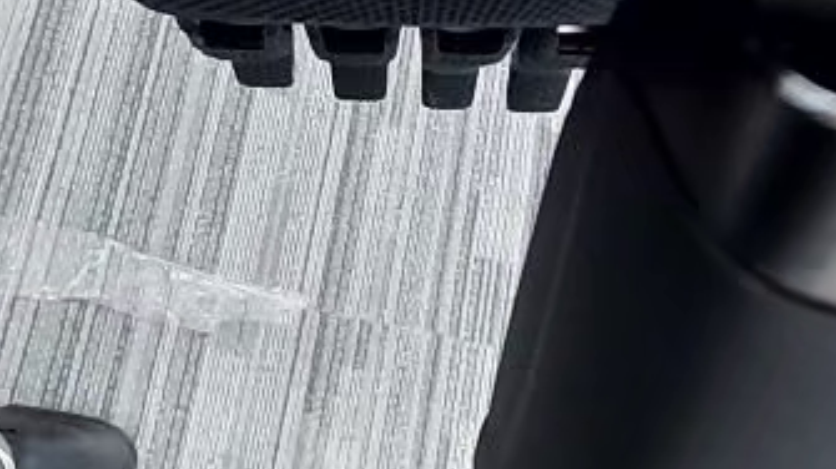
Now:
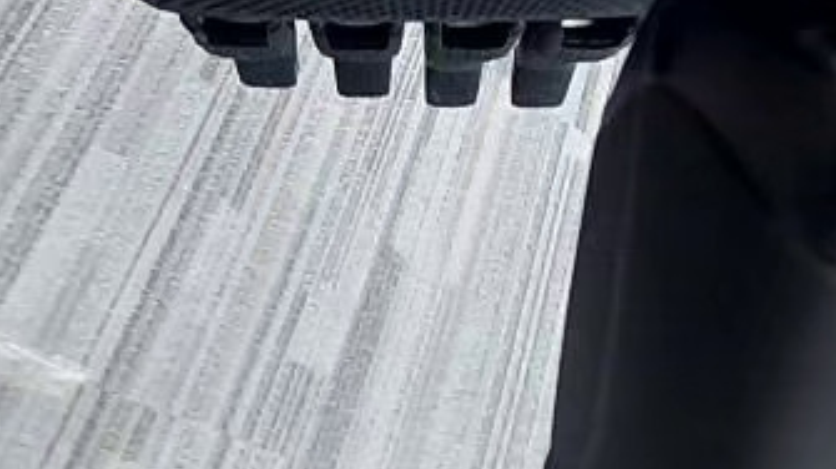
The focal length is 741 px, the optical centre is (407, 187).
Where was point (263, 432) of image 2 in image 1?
[468, 326]
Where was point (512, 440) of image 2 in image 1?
hidden
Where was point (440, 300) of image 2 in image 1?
hidden
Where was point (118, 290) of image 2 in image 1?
[313, 220]
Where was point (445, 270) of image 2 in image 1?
hidden
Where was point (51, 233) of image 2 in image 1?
[244, 180]
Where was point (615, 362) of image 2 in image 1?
on the gripper
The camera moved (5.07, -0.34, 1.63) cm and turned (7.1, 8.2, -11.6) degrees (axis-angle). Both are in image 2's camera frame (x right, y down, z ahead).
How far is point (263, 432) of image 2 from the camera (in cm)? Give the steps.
Match in image 1: (468, 326)
Lens distortion: small
With the camera's turn undone = (468, 326) rotated by (-7.1, -8.2, 11.6) degrees = (323, 423)
Shift in x = 323 - 263 = 60 px
Pixels from centre = 323 - 407 = -84 px
Depth = (focal length * move right - pixels from centre * move ahead) / shift = (741 * 5.07 - (-84) * 1.63) / 60 = (3756.87 - (-136.92)) / 60 = 3893.79 / 60 = 64.9 cm
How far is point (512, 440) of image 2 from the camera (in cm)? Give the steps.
Match in image 1: hidden, so can't triangulate
Depth by eye ≈ 78.4 cm
